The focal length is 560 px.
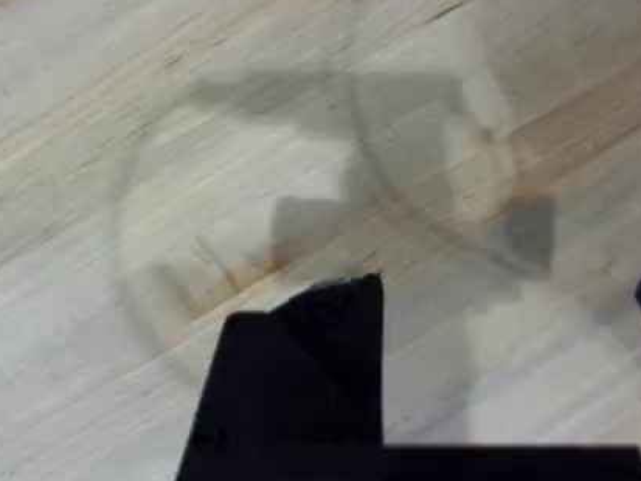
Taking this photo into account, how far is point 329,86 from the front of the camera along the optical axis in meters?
0.371

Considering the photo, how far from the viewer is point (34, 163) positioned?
14.78 inches

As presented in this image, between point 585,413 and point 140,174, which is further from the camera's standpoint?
point 585,413

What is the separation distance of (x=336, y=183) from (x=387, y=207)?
0.125 feet

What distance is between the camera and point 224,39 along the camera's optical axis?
14.47 inches

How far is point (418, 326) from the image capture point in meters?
0.392

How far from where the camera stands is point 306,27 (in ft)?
1.204

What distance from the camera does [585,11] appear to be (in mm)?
367

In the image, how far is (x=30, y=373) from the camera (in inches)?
15.39

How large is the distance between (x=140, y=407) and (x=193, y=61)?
0.231 meters

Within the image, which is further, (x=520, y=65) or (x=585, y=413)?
(x=585, y=413)

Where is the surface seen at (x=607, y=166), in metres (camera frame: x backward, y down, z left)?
(-0.380, -0.052, -0.203)

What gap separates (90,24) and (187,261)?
15.7 centimetres

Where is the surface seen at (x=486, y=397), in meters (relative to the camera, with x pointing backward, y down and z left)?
(-0.400, 0.115, -0.121)

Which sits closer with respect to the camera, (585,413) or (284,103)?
(284,103)

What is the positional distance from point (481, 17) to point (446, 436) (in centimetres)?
29.3

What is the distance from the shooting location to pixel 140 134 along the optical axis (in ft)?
1.227

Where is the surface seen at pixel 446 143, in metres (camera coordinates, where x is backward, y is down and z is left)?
(-0.377, -0.066, -0.085)

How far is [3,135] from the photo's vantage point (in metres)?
0.373

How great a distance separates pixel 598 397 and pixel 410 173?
221mm

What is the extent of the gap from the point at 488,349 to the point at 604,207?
132 millimetres
